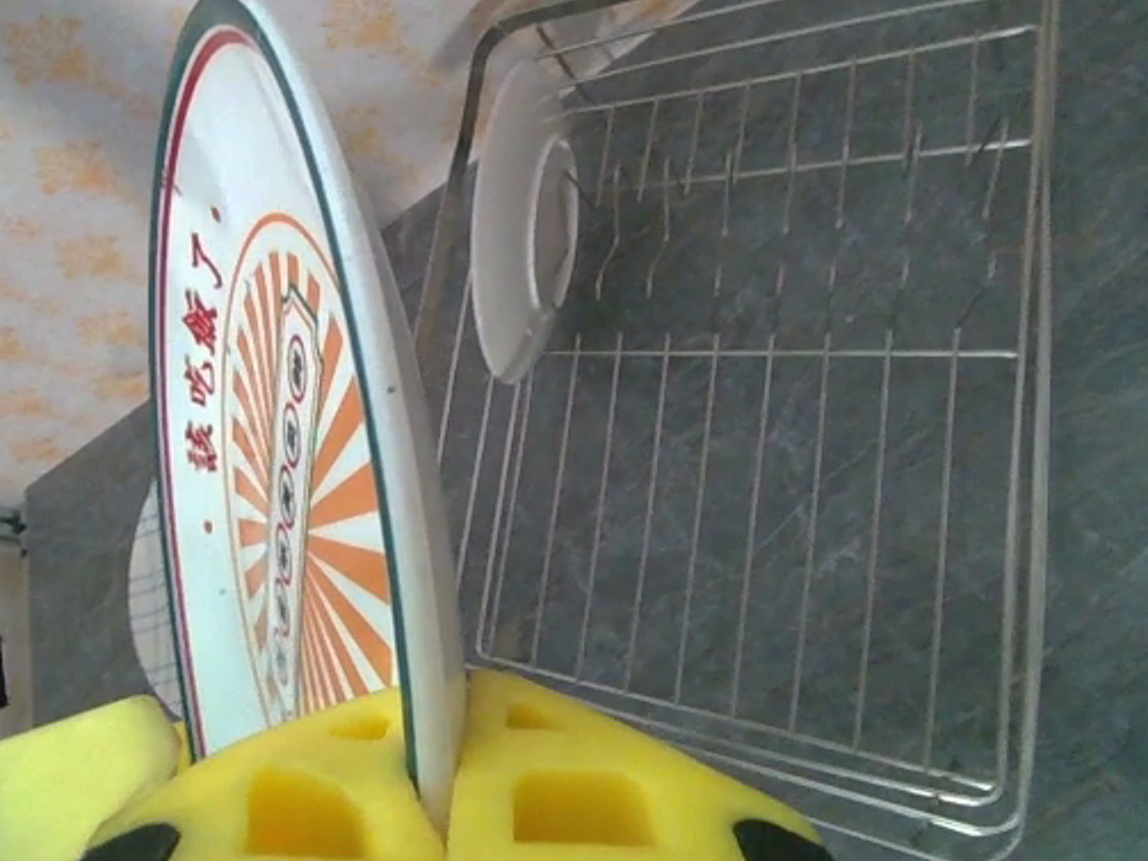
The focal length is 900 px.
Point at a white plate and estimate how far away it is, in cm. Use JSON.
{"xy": [523, 204], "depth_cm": 45.4}
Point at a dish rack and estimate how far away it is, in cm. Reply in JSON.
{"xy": [752, 508], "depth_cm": 49.2}
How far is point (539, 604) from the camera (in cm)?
55.8
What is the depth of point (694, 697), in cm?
48.7
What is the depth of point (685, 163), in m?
0.572
